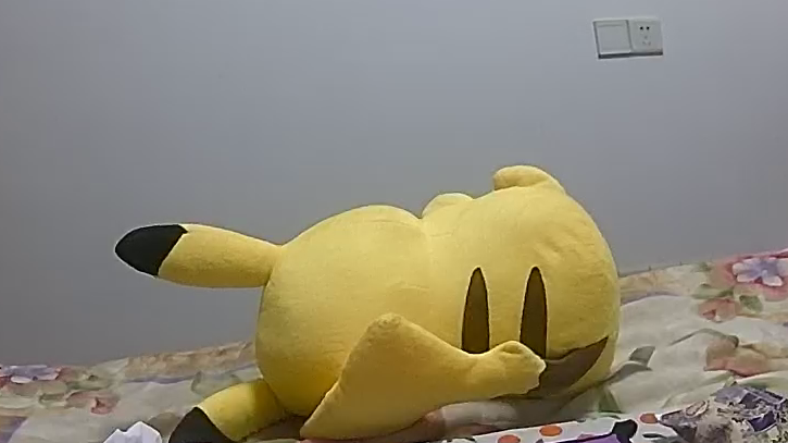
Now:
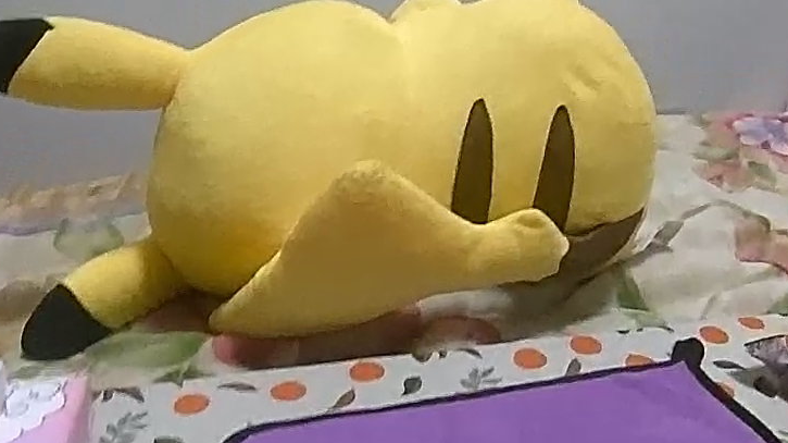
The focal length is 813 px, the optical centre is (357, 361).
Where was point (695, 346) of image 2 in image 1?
[630, 425]
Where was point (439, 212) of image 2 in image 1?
[442, 346]
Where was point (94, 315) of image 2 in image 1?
[219, 428]
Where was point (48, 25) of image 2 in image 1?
[183, 230]
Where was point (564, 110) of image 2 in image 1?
[537, 270]
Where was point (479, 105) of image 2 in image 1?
[477, 272]
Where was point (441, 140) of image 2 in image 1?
[452, 299]
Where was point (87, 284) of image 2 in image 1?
[214, 407]
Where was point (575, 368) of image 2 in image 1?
out of view
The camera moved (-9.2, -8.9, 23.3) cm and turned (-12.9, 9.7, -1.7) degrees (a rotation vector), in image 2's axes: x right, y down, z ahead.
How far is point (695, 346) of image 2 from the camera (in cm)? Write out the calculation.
Same point in image 1: (630, 425)
Lens distortion: too large to triangulate
Estimated depth ~ 48.6 cm
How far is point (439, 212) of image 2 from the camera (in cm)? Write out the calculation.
Same point in image 1: (442, 346)
Lens distortion: small
Corrected for the turn = (442, 346) rotated by (12.9, -9.7, 1.7) degrees = (307, 159)
Disparity in x = 307 - 439 = -132 px
Pixels from centre = 307 - 357 = -50 px
Depth = (focal length * move right - pixels from centre * move ahead) / disparity = (813 * (-9.2) - (-50) * 23.3) / (-132) = (-7479.6 - (-1165)) / (-132) = -6314.6 / (-132) = 47.8 cm
